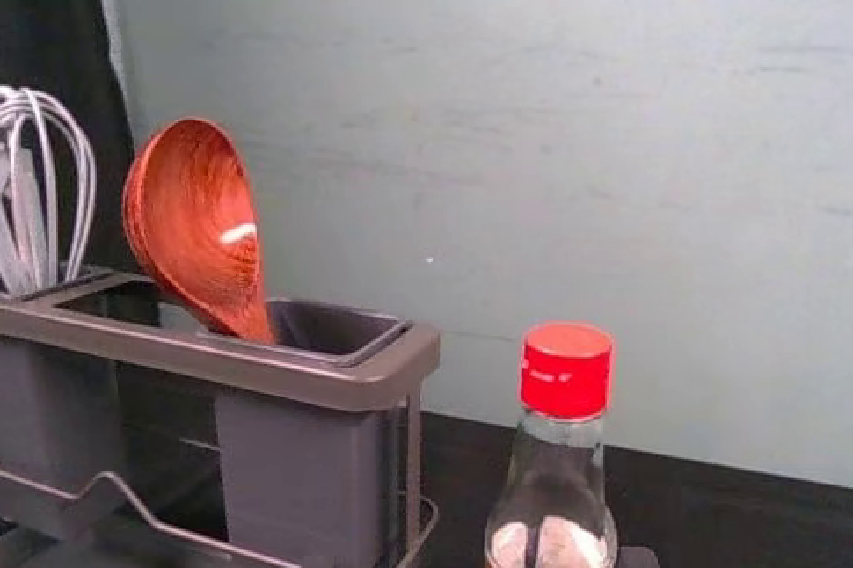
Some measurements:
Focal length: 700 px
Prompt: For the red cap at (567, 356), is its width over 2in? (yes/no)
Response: no

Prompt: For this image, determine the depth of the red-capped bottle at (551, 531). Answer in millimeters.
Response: I'd estimate 221mm.

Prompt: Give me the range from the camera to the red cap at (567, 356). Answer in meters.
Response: The camera is 0.206m from the red cap at (567, 356).

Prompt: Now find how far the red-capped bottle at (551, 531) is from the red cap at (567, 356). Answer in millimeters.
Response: About 59mm apart.

